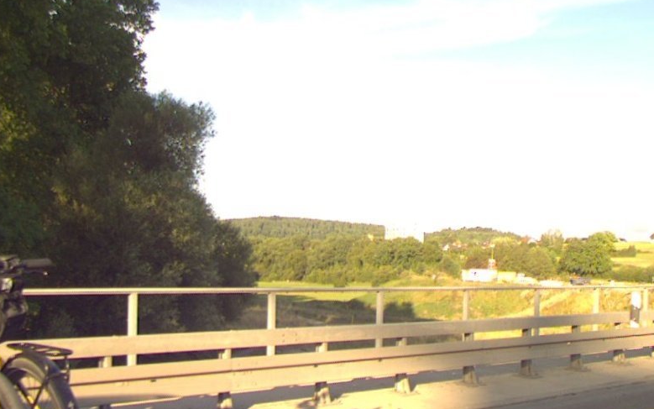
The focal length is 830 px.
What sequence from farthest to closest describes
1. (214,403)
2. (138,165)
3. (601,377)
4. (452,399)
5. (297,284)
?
(138,165) → (601,377) → (297,284) → (452,399) → (214,403)

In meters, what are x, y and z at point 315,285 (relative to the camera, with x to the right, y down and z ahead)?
(-0.18, 1.01, 10.74)

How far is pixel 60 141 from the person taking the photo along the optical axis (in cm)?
4752

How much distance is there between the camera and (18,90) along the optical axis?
150ft

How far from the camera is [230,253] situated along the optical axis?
51851 mm

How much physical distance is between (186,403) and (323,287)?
3006 mm

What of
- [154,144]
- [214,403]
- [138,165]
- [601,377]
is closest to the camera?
[214,403]

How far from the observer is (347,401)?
8944 millimetres

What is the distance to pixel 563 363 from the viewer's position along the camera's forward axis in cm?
1303

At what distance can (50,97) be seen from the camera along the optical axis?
49117mm

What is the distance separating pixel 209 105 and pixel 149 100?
5.91m

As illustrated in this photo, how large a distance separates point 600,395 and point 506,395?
145cm

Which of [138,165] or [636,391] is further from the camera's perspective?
[138,165]

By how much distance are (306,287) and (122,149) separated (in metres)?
31.7

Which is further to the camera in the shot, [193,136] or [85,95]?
[85,95]

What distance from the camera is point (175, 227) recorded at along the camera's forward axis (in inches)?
1466

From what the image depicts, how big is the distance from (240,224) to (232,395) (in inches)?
1732

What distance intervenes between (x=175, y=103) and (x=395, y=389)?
31517 mm

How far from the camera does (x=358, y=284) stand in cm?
1132

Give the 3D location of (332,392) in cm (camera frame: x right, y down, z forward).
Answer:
(4, 198, 903)

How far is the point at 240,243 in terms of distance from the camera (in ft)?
170

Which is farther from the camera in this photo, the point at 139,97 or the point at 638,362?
the point at 139,97

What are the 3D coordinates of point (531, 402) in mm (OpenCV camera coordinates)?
(2418, 2279, 9965)
